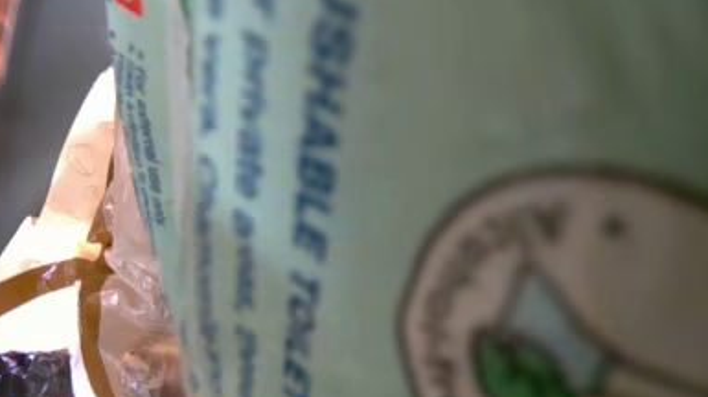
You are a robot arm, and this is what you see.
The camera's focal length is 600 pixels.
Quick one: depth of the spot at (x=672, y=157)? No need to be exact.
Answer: 4 centimetres
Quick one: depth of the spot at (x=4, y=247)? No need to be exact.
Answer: 12 centimetres
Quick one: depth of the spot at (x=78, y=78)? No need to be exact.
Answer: 12 centimetres
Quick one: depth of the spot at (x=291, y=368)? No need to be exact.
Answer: 6 centimetres
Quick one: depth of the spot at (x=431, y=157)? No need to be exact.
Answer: 5 centimetres
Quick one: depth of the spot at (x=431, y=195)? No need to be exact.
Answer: 5 centimetres
